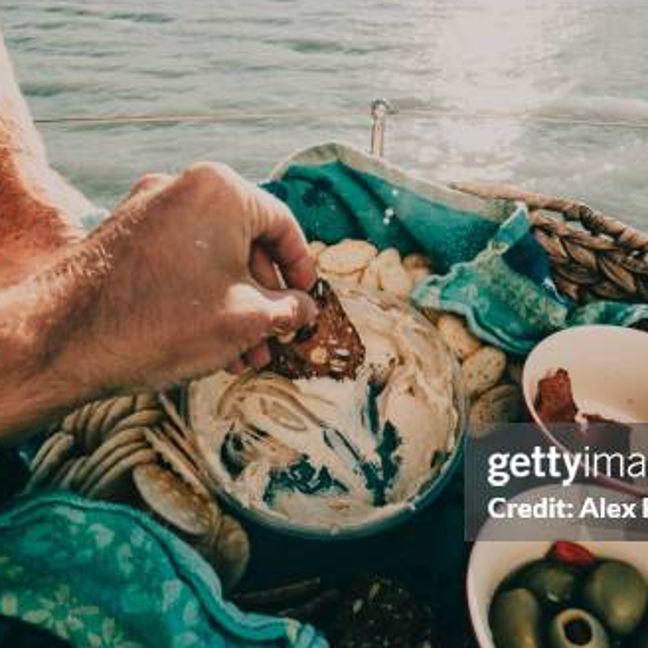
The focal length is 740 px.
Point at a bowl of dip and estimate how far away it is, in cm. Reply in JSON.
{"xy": [338, 429], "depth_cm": 33.7}
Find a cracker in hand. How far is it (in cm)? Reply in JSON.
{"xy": [321, 342], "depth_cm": 33.0}
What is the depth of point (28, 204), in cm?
32.8
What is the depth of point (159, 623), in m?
0.254
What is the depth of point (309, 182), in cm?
39.6
